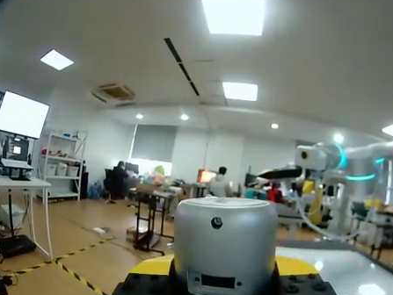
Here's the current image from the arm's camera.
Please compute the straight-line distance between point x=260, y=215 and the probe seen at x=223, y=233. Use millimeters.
18 mm.

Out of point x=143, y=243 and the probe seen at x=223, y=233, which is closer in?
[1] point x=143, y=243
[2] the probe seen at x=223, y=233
[2] the probe seen at x=223, y=233

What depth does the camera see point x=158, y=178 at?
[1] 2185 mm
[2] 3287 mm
[1] 2185 mm

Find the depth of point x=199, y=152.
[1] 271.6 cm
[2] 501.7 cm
[2] 501.7 cm

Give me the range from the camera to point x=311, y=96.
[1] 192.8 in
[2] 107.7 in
[2] 107.7 in

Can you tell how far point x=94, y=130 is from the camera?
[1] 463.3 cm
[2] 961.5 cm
[1] 463.3 cm

